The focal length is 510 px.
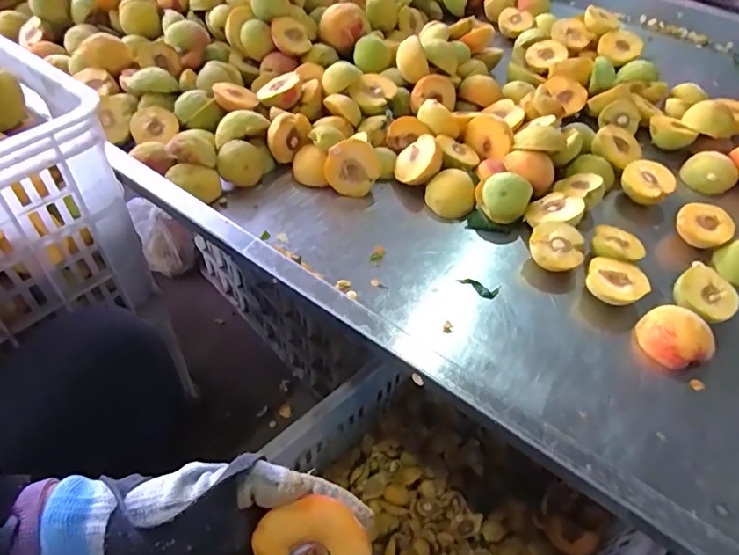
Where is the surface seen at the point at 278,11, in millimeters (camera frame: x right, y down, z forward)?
(-138, -404, 790)

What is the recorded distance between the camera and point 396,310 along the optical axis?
0.545 m

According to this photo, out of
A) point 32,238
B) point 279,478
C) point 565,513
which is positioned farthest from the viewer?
point 565,513

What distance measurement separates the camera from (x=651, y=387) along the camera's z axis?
0.504 metres

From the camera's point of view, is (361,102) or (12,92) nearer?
(12,92)

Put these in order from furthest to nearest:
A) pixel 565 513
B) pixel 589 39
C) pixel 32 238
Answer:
1. pixel 589 39
2. pixel 565 513
3. pixel 32 238

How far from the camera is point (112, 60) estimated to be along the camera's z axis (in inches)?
31.44

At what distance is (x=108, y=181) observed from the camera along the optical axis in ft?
1.776

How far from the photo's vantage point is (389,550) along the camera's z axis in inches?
25.23

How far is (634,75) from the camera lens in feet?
2.836

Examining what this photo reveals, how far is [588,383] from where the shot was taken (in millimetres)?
503

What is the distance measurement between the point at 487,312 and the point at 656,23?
89.3 cm

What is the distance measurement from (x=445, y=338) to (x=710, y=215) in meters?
0.383

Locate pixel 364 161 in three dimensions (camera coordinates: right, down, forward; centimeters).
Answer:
(-0.7, -14.4, 64.2)

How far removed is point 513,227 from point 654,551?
1.241 feet

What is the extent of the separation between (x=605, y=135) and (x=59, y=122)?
0.664 meters

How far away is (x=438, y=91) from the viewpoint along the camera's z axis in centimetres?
76.6

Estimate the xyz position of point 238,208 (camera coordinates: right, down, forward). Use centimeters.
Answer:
(-16.5, -8.6, 64.1)

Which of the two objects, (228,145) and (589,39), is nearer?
(228,145)

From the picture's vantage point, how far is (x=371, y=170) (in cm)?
64.6

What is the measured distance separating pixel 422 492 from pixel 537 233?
15.04 inches

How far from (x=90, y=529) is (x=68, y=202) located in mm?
357

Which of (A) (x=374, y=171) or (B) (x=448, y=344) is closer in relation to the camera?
(B) (x=448, y=344)
